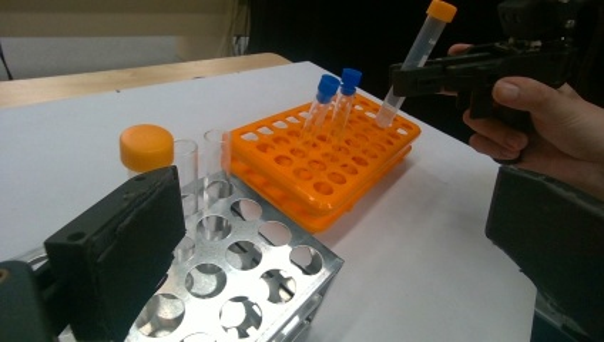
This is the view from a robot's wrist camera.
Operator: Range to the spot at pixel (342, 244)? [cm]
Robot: ~28.3 centimeters
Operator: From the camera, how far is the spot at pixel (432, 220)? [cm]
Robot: ~34.3 centimeters
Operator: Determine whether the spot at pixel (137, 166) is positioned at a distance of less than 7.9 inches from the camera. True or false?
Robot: true
